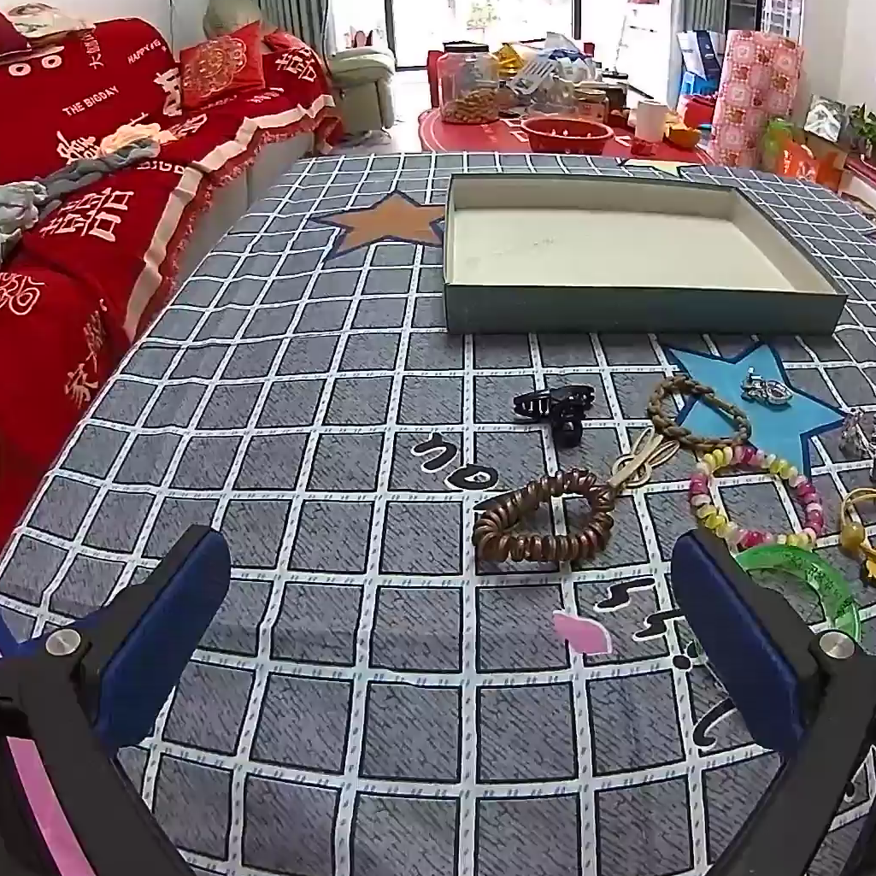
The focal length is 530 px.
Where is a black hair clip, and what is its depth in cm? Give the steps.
Pixel: (562, 405)
Edge pixels: (554, 388), (554, 442)
Apparent span = 442 - 388 = 54 px
Physical span ≈ 2.7 cm
Depth = focal length × physical span / apparent span = 530 × 2.7 / 54 = 26.5 cm
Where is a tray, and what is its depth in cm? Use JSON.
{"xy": [538, 250], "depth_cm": 40.4}
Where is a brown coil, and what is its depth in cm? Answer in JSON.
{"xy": [510, 509], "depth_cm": 21.6}
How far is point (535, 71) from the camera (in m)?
1.312
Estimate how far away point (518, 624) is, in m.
0.184
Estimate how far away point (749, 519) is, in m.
0.211
